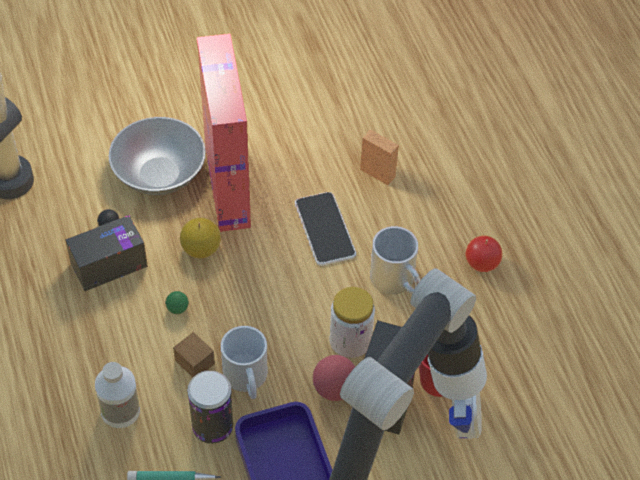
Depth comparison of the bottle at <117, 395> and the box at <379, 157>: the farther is the box.
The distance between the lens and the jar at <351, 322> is 2.07 m.
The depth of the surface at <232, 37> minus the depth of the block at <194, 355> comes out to 0.49 m.
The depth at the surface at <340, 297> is 2.09 m.
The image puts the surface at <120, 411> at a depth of 2.03 m.
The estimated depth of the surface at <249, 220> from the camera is 2.30 m.
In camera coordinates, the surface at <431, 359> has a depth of 1.78 m.
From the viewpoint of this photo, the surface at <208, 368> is 2.14 m away.
